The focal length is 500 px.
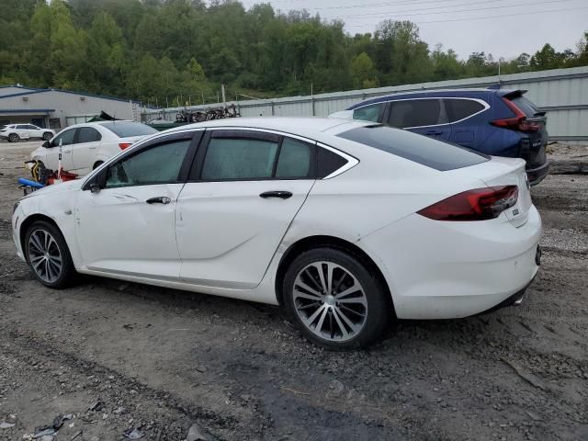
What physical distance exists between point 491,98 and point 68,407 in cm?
652

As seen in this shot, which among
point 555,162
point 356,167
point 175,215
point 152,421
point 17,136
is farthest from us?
point 17,136

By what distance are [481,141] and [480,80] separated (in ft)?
37.3

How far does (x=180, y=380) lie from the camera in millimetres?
3119

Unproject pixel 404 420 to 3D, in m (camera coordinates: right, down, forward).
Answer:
(0.59, 1.06, 2.64)

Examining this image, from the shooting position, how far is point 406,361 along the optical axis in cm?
324

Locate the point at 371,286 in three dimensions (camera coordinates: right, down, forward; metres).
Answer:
(0.49, 0.41, 3.13)

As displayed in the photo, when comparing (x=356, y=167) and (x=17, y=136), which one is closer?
(x=356, y=167)

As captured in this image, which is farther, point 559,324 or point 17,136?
point 17,136

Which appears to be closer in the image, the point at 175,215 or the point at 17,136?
the point at 175,215

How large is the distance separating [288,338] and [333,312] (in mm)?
480

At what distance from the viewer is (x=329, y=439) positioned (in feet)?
8.27

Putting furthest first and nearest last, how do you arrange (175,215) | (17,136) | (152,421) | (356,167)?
(17,136)
(175,215)
(356,167)
(152,421)

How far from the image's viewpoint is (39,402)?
2920mm

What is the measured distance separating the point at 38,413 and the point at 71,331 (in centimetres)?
116

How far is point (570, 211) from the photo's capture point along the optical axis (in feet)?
23.1

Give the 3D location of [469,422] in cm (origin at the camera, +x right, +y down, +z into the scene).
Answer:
(91, 105, 260)

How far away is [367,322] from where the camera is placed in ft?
10.5

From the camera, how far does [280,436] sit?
256 centimetres

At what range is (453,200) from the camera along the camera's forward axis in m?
2.94

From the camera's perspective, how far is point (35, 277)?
5188 mm

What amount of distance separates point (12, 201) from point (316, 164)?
9182 millimetres

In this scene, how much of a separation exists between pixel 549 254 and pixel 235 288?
346 cm
